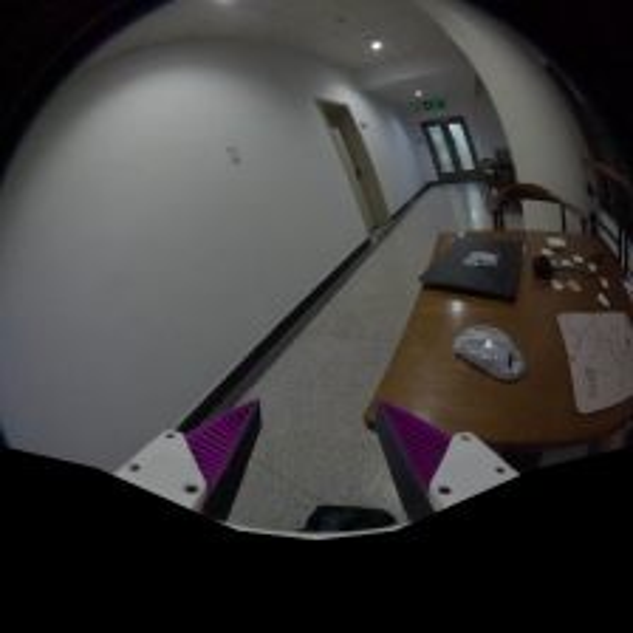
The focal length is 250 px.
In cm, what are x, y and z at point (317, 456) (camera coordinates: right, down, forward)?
(0.4, 68.0, 105.9)

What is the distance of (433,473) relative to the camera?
2.85 inches

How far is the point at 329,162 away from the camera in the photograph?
7.856 feet

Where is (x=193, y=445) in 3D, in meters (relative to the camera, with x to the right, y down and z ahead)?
(-0.055, 0.058, 0.090)

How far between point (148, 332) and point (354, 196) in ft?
8.92

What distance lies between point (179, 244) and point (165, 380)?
2.816 feet

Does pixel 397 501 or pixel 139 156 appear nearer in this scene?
pixel 397 501

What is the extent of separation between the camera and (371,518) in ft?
1.82

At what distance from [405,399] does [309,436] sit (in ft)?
3.35

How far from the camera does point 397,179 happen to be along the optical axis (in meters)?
3.98

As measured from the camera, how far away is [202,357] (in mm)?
1521

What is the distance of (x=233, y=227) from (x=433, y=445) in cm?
179.5

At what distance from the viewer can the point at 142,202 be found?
42.17 inches

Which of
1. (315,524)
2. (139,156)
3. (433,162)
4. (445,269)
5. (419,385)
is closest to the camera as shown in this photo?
(419,385)

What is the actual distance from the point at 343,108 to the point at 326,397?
3.78 metres

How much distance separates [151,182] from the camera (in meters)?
1.08

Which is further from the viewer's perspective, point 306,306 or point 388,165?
point 388,165

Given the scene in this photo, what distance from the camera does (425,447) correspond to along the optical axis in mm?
91

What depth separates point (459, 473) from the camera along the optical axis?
6.7cm

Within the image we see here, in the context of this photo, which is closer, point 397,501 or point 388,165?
point 397,501

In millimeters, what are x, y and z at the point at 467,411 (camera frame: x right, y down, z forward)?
(186, 118, 247)

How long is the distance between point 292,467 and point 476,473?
1207 millimetres

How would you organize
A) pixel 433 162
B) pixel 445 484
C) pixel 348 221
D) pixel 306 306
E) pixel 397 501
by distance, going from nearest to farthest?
pixel 445 484 → pixel 397 501 → pixel 306 306 → pixel 348 221 → pixel 433 162
